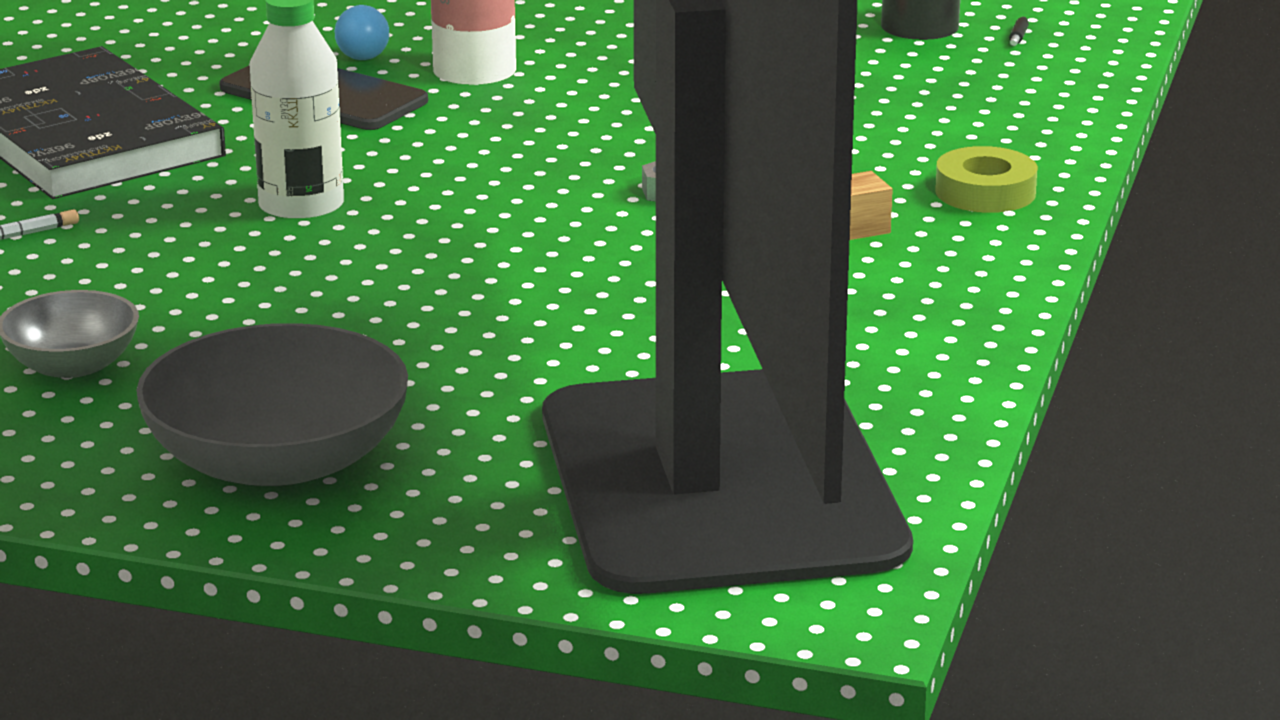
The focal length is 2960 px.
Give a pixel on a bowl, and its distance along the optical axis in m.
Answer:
(69, 331), 1.747 m

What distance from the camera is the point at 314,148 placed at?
6.217 ft

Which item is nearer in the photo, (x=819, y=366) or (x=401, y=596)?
(x=819, y=366)

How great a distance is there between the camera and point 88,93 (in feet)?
6.724

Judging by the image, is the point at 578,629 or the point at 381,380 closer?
the point at 578,629

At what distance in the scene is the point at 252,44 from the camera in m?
2.195

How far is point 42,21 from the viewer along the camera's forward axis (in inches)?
88.18

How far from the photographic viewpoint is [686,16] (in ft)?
4.750

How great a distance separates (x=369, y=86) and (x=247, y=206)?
202 mm

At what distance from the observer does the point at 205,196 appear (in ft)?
6.380

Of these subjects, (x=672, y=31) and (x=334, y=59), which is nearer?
(x=672, y=31)

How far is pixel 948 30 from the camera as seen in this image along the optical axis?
220.6cm

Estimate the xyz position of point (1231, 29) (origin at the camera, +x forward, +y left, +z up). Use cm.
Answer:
(489.4, -97.8, 54.6)

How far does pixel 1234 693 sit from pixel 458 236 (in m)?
1.500

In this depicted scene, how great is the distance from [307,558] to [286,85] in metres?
0.443

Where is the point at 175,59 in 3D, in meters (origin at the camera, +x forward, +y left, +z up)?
(2.168, 0.340, 0.220)

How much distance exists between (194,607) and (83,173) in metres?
0.505

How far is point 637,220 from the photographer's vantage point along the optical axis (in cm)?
190.9

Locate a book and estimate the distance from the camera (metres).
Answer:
(96, 124), 1.999 metres
